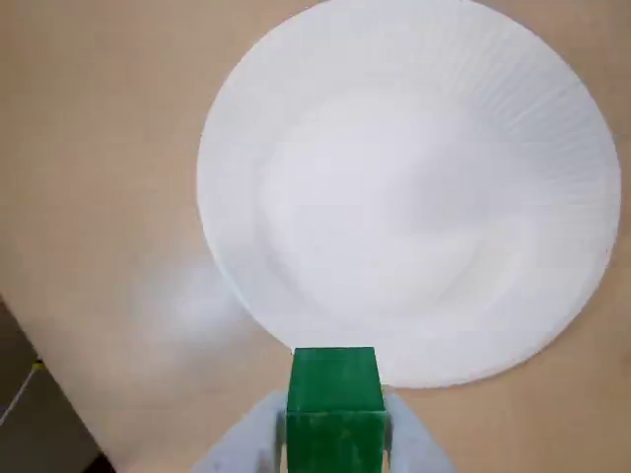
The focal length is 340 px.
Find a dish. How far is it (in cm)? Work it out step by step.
Pixel: (414, 187)
Endpoints: (197, 194), (620, 194)
Size in pixels = 620 - 197 = 423 px
Real size: about 18.0 cm
Distance from the camera = focal length * real size / size in pixels = 340 * 18.0 / 423 = 14.5 cm
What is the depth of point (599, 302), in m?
0.157
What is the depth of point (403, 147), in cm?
14.7
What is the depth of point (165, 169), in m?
0.186
